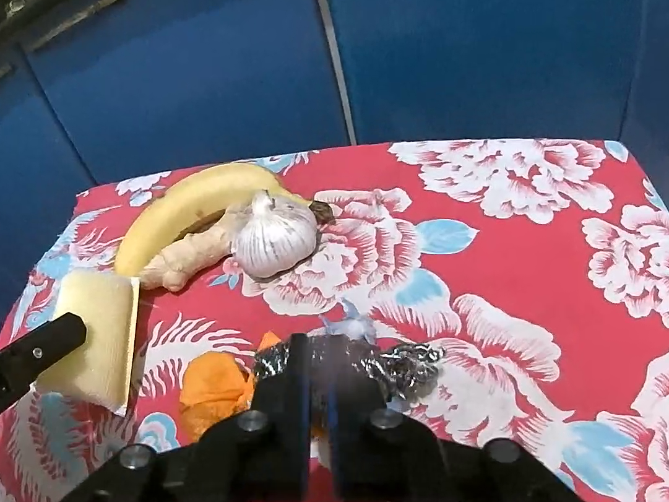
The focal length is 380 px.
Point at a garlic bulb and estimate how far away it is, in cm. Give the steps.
Pixel: (278, 236)
Edge pixels: (258, 278), (294, 201)
Size in pixels = √((294 − 258)² + (278 − 201)²) = 85 px
Physical size ≈ 5.1 cm
Depth = focal length × physical size / size in pixels = 380 × 5.1 / 85 = 22.8 cm
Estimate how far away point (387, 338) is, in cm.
18.8
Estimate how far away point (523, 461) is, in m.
0.06
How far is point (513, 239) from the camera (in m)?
0.21
